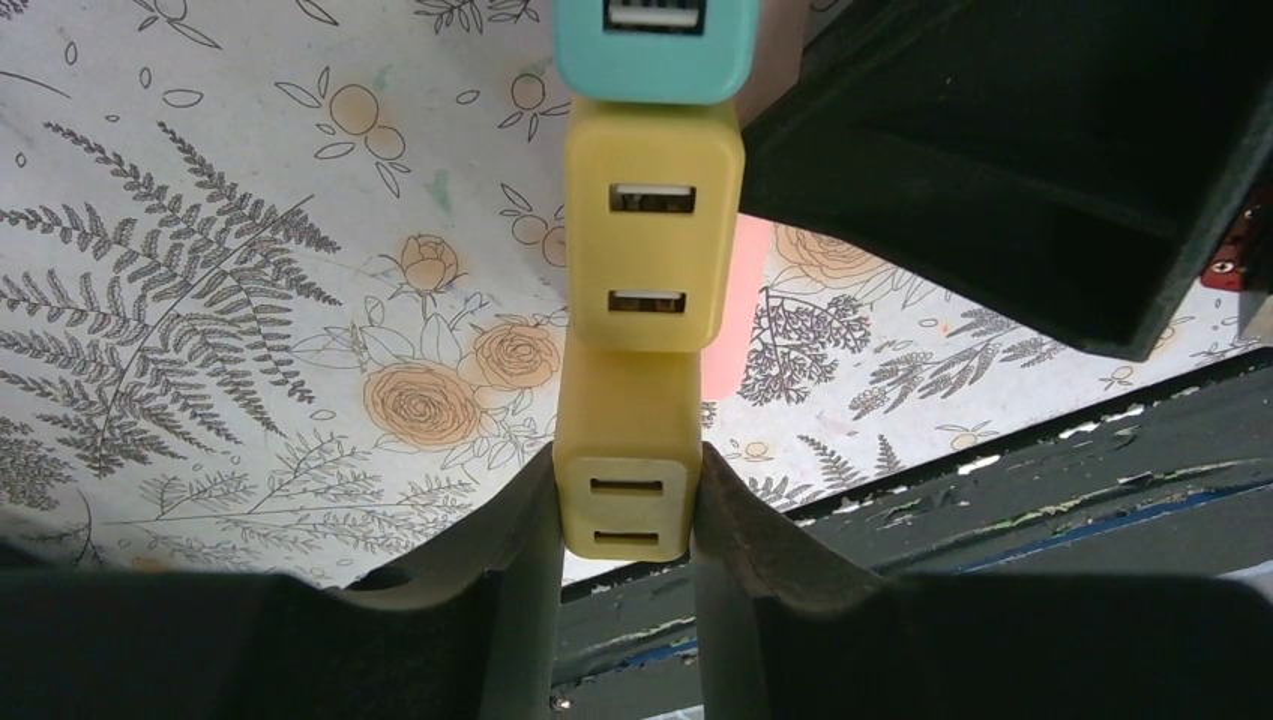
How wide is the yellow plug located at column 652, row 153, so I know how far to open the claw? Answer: approx. 25 mm
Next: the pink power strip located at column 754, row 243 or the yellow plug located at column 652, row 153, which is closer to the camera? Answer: the yellow plug
